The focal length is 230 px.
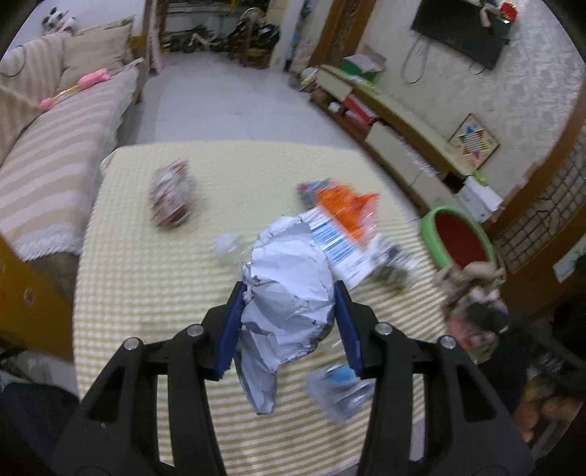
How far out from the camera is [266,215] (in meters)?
0.310

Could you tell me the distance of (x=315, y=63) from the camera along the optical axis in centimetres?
212.8

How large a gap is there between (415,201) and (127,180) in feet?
4.599

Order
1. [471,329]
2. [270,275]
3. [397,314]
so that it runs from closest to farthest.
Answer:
1. [270,275]
2. [471,329]
3. [397,314]

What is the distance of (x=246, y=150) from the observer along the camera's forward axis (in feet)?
1.292

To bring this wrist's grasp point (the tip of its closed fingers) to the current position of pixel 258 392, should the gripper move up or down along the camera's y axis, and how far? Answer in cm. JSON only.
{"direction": "down", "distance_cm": 3.6}

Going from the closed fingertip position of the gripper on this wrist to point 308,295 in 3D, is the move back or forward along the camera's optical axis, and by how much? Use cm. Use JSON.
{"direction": "back", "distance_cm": 3.6}

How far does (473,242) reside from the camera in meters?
0.432

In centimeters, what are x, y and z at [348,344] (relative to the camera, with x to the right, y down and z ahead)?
(2.2, 4.4, 7.8)

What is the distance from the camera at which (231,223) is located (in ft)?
0.940

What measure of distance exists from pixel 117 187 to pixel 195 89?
1.878 m

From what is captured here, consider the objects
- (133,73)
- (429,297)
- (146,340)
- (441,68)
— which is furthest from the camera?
(441,68)

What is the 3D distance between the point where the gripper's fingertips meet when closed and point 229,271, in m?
0.136

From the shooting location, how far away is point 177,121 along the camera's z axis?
1.198 m

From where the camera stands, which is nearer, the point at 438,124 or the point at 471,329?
the point at 471,329

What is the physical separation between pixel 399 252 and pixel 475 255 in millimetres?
346

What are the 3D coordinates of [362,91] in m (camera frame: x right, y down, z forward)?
(0.509, -0.995, 1.348)

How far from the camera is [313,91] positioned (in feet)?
6.414

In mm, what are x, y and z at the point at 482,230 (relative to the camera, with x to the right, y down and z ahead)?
(1005, 6, 871)

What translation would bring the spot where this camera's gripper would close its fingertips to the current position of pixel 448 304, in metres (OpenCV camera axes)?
(0.134, 0.029, 0.019)

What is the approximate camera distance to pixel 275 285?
0.095 meters

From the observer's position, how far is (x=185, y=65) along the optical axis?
2116 mm

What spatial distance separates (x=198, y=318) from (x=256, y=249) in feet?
0.486

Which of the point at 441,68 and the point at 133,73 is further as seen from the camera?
the point at 441,68

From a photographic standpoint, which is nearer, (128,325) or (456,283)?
(456,283)

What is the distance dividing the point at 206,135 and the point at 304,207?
110.0cm

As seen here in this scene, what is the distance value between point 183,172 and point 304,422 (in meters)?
0.310
